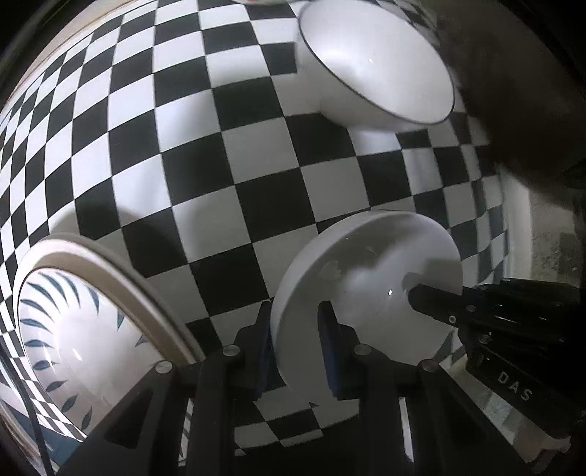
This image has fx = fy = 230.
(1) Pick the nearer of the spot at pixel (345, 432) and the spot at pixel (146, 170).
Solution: the spot at pixel (146, 170)
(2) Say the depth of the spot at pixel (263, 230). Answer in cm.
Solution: about 14.1 cm
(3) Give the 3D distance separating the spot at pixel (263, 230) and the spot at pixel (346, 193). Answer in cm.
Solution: about 6.3 cm
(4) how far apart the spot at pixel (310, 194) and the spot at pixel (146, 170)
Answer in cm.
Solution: about 11.6 cm
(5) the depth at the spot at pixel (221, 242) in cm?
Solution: about 13.7 cm
